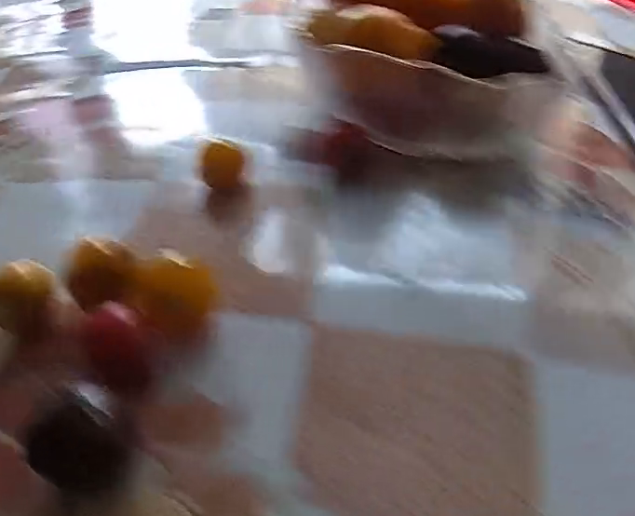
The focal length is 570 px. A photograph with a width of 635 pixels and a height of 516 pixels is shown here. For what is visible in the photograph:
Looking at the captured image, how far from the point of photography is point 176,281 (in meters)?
0.149

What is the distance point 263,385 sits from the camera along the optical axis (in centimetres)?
14.8

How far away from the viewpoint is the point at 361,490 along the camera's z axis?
128mm

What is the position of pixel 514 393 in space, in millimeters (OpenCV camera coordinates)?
(56, 34, 151)

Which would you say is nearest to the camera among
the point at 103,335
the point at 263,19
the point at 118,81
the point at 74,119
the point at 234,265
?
the point at 103,335

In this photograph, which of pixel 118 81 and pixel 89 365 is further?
pixel 118 81

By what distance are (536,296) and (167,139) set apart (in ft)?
0.513

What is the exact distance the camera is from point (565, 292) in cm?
18.0

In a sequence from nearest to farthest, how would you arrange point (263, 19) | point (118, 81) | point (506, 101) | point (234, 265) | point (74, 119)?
point (234, 265)
point (506, 101)
point (74, 119)
point (118, 81)
point (263, 19)

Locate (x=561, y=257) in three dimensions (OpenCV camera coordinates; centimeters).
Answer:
(8.7, -0.5, 19.3)

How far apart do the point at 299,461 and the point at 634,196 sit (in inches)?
7.57

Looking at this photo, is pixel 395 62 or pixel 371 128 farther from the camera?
pixel 371 128

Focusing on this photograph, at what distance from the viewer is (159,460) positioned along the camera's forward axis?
13.0 cm

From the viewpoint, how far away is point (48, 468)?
0.114 meters

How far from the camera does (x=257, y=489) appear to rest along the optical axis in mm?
126

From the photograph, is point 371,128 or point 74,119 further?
point 74,119

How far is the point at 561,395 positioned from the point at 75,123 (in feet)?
0.752

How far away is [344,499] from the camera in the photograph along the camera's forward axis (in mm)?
126

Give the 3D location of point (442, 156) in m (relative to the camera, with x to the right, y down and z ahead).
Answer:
(0.051, -0.042, 0.228)

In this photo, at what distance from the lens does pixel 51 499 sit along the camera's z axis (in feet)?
0.395

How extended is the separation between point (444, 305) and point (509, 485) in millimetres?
59

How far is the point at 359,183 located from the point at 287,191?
0.090 feet

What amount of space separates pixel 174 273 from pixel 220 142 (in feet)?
0.226
